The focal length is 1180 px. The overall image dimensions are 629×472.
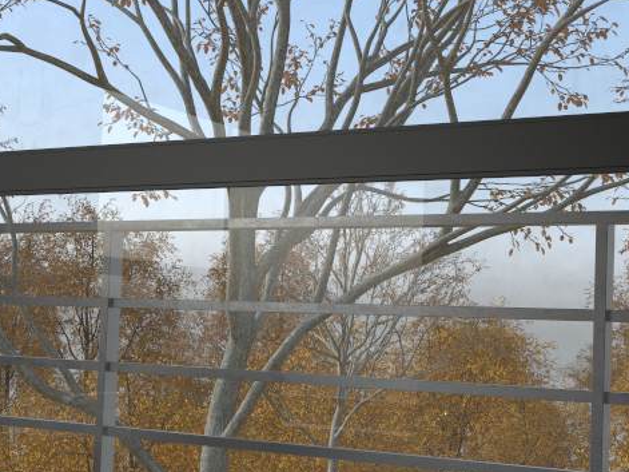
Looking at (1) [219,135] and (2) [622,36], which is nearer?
(2) [622,36]

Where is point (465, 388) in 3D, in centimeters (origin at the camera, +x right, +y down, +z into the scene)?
(61, 62, 478)

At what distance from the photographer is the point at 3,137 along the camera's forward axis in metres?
4.08

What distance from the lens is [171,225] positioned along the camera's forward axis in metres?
5.30

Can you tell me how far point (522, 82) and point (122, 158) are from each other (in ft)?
36.6

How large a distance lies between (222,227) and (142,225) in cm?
38

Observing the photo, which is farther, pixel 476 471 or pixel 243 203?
pixel 243 203

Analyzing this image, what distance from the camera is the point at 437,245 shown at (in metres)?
13.0

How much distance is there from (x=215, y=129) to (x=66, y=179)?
35.2ft

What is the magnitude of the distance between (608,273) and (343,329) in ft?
123

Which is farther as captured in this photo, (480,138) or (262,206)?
(262,206)

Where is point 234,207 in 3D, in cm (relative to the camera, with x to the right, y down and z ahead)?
(-95, -33, 1408)

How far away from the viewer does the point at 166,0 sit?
3983 mm

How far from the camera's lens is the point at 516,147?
1909 mm

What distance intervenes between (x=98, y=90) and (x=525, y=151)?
2.36 meters

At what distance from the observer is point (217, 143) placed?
7.25 ft

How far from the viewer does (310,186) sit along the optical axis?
3.64 m

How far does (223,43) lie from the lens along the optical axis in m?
11.9

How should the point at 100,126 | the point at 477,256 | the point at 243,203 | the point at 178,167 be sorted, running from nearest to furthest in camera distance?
the point at 178,167, the point at 477,256, the point at 100,126, the point at 243,203

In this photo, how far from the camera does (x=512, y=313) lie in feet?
16.6

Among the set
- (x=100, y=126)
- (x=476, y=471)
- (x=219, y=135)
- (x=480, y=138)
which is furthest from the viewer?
(x=219, y=135)

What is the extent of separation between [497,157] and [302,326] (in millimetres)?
12296

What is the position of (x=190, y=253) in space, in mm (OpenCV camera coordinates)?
(-388, 54, 3692)
